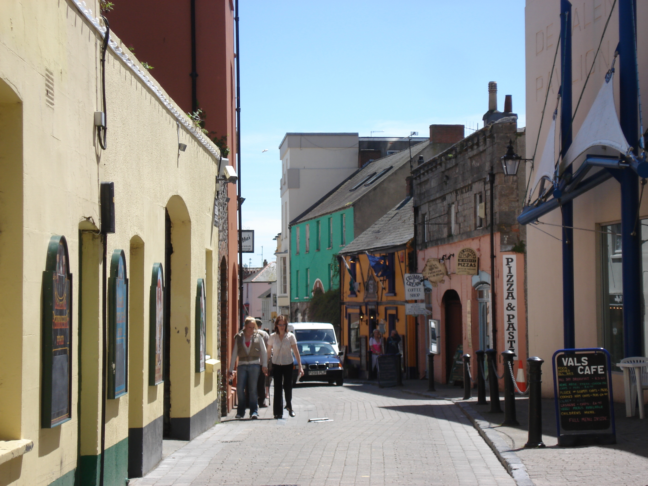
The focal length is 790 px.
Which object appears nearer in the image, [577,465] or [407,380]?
[577,465]

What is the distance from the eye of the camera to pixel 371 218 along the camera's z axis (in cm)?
3919

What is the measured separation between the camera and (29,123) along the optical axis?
4.87 m

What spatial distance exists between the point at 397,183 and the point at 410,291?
16.9 m

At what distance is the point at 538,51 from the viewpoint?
15.9m

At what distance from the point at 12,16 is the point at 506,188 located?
1628 cm

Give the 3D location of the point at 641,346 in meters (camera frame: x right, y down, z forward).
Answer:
(4.52, 1.48, 11.30)

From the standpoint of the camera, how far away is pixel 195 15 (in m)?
15.7

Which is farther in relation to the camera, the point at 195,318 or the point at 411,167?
the point at 411,167

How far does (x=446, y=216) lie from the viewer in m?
24.1

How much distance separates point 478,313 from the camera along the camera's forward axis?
837 inches

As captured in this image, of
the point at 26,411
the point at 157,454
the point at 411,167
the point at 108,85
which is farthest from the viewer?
the point at 411,167

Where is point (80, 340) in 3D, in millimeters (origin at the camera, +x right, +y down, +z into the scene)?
(-1920, 771, 6242)

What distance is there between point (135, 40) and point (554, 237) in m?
8.99

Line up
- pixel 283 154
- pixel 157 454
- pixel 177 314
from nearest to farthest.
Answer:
1. pixel 157 454
2. pixel 177 314
3. pixel 283 154

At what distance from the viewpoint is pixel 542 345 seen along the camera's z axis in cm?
1555

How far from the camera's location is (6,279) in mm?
4742

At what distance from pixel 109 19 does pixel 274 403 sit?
27.4 ft

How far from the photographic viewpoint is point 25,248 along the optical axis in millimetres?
4785

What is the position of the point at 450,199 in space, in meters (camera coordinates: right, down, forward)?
(3.78, -1.29, 23.77)

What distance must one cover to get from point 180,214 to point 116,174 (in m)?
3.41

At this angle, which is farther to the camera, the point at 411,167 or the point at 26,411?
the point at 411,167

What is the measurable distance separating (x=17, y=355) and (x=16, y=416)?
36cm
